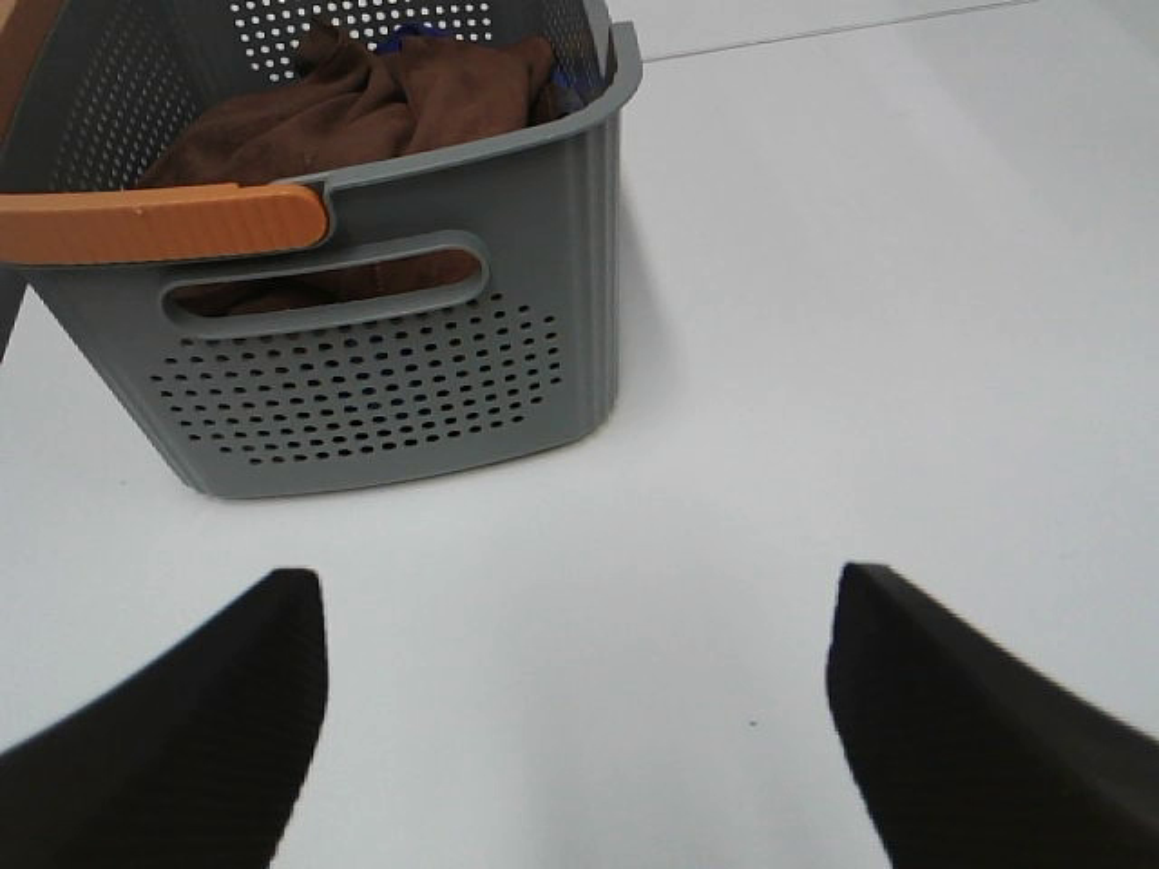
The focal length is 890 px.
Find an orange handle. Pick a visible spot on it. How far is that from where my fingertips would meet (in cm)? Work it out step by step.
Where the fingertips would meet: at (575, 629), depth: about 12.1 cm
Orange handle: at (165, 221), depth: about 30.3 cm
Forward = object depth - fingertip depth = 30.3 - 12.1 = 18.2 cm
Right of the fingertips: about -13.8 cm
Down from the fingertips: about -9.0 cm
Straight-line distance = sqrt(forward^2 + right^2 + down^2) = sqrt(18.2^2 + (-13.8)^2 + (-9.0)^2) = 24.5 cm
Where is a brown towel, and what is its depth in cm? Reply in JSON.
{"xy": [364, 109], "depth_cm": 49.4}
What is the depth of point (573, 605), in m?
0.40
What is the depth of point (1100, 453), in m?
0.44
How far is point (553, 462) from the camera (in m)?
0.46
